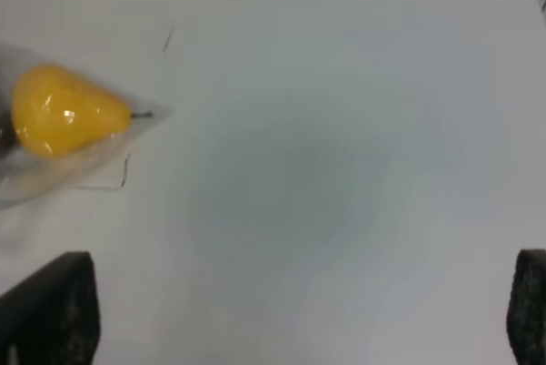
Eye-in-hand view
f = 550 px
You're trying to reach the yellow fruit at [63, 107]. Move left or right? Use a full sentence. With respect to the fingers, the yellow fruit at [63, 107] is located on the left.
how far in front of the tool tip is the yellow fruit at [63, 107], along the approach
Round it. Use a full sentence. The along-axis distance from the fingertips to the yellow fruit at [63, 107] works out to 33 cm.
